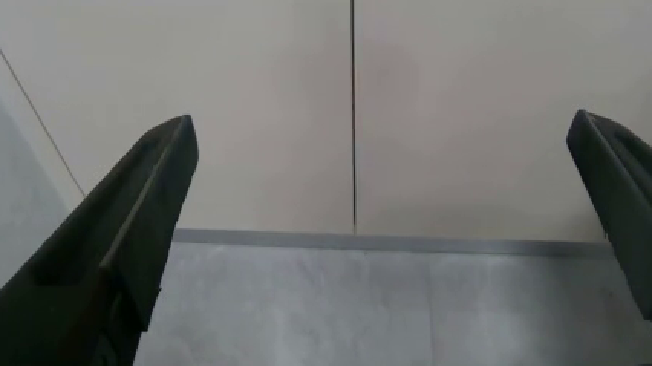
more distant: the point at x=288, y=256 or the point at x=52, y=117: The point at x=288, y=256.
more distant: the point at x=381, y=221 or the cabinet doors at x=475, y=54: The point at x=381, y=221.
more distant: the point at x=548, y=233 or the point at x=265, y=71: The point at x=548, y=233.
Euclidean distance the point at x=407, y=160 to the cabinet doors at x=475, y=54: 16.5cm.
the point at x=355, y=158 camera range: 61.6cm.
the point at x=407, y=160 camera range: 61.0cm.
3D distance between the point at x=355, y=158 and the point at x=265, y=71: 16.0cm.
